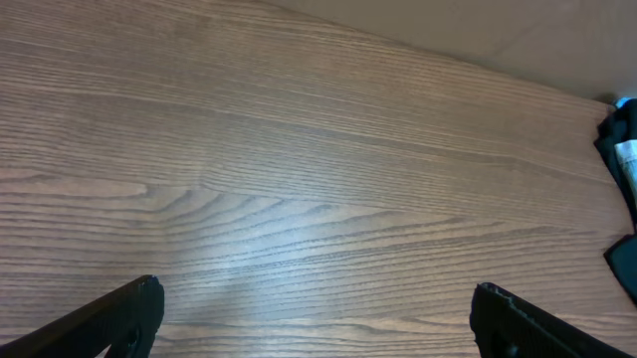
<question>Find the distance between pixel (456, 314) and the camera. Answer in centimetres.</question>
<answer>38 cm</answer>
<question>Find the distance between pixel (35, 310) and the camera. Answer in centimetres.</question>
<answer>25 cm</answer>
<question>Find the distance between pixel (198, 170) and the camera. Answer in centimetres.</question>
<answer>32 cm</answer>
<question>Find the distance between pixel (383, 51) and the camera. Answer in centimetres.</question>
<answer>46 cm</answer>
<question>Find the distance between pixel (29, 98) and the camera. Answer in centimetres.</question>
<answer>29 cm</answer>
<question>Find the distance between pixel (50, 119) and the camera. Answer in centimetres.</question>
<answer>29 cm</answer>
